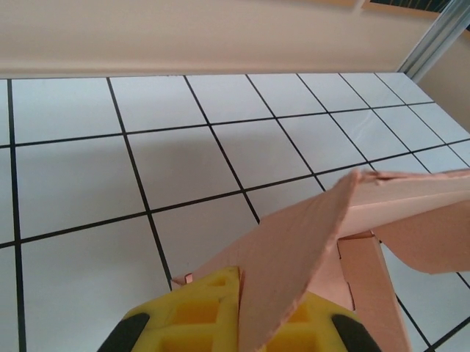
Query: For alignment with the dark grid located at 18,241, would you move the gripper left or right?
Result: left
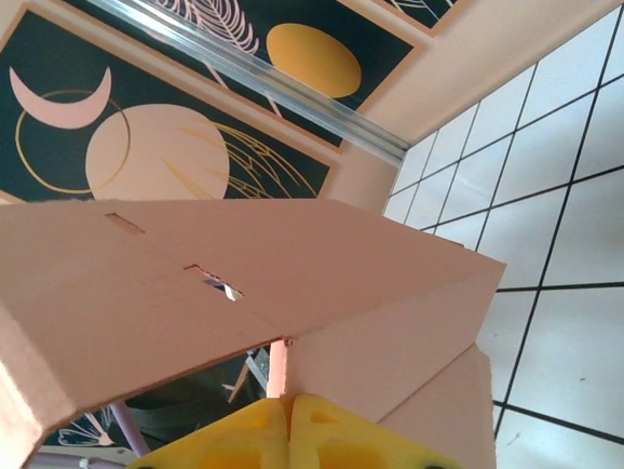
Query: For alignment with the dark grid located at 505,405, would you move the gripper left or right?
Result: right
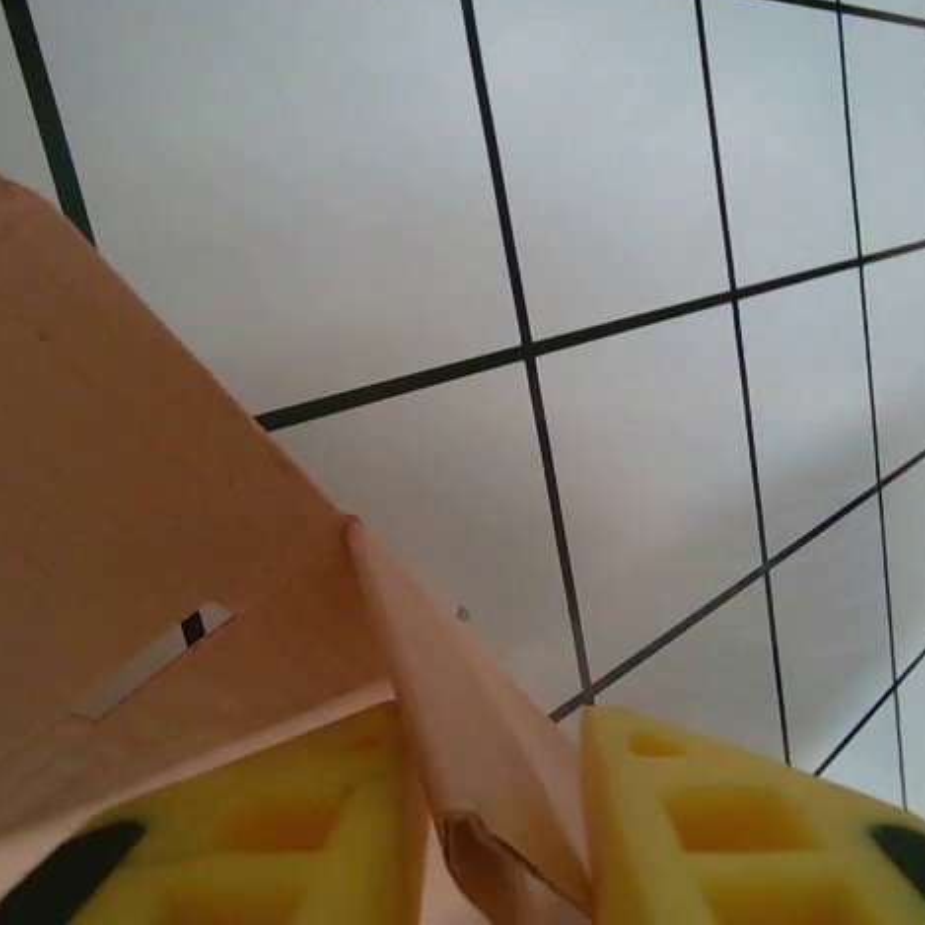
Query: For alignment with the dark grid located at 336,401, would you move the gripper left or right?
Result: left
